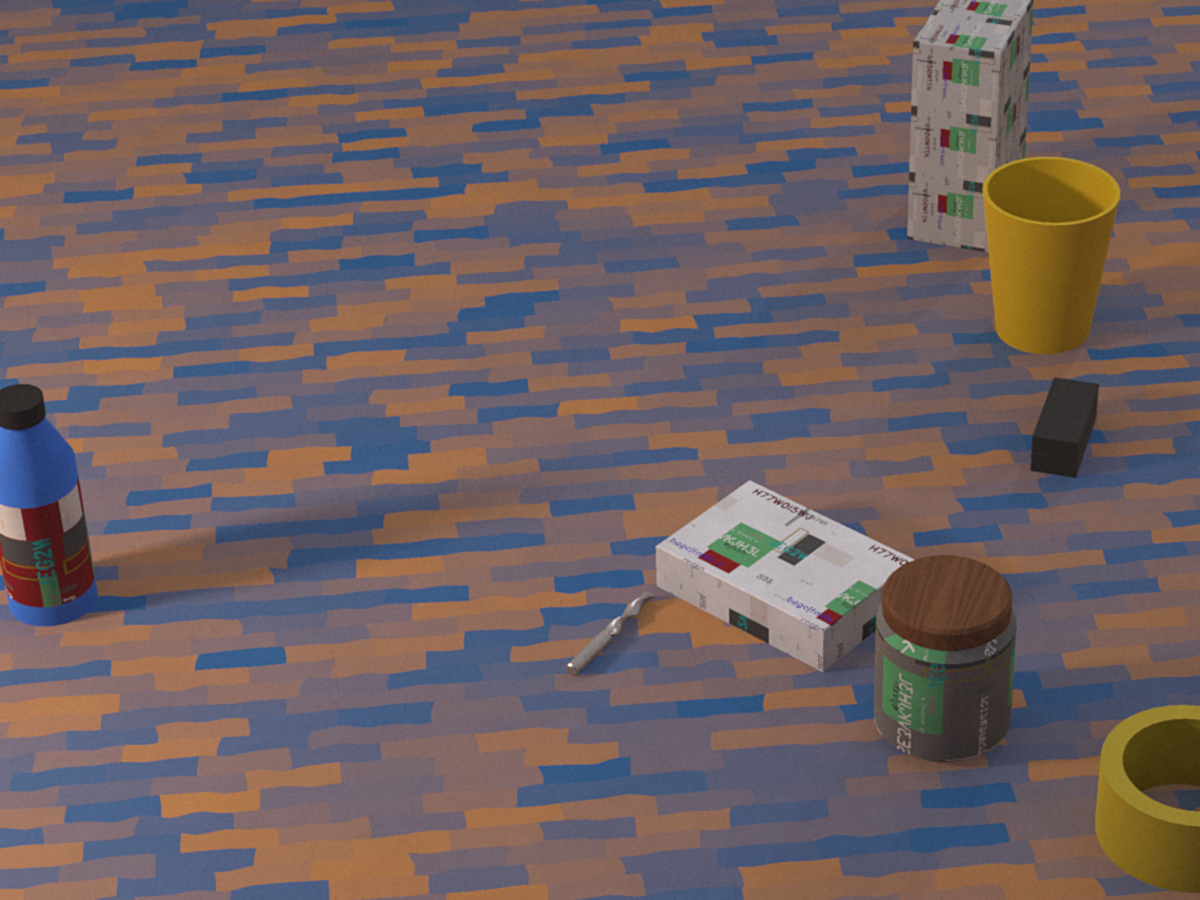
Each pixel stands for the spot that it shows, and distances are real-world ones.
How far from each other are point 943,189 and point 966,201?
0.73 inches

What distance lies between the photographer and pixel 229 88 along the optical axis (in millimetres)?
2365

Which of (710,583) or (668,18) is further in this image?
(668,18)

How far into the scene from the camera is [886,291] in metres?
2.079

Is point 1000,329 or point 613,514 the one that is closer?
point 613,514

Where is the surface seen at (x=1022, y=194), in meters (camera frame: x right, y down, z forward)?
(0.290, -0.175, 2.013)

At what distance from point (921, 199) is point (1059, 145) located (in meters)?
0.184

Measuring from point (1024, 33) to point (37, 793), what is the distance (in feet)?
2.938

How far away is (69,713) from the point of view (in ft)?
5.667

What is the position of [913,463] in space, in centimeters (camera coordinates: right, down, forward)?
(20.4, 0.9, 190.6)

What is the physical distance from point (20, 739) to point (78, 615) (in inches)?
4.51

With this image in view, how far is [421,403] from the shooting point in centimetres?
198.2

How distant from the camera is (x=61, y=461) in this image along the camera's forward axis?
174.6 centimetres

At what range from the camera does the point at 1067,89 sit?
231.5 cm

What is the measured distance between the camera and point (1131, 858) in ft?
5.178

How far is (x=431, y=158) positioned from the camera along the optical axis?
225.9 centimetres
